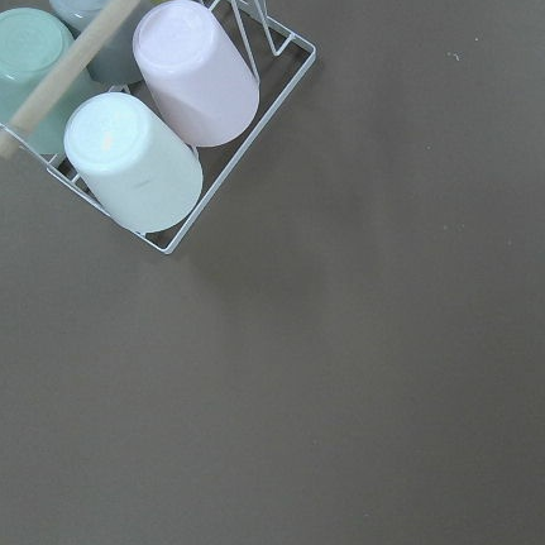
The cup at (x=202, y=85) — how wide is it in reality in centimetres? Format: JSON -> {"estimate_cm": 6.3}
What is the length of the cup at (x=202, y=85) at its widest or tallest, whichever is longer in centimetres? Format: JSON -> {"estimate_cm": 9.9}
Find the depth of the cup at (x=202, y=85). Use centimetres. Format: JSON -> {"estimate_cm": 37.9}
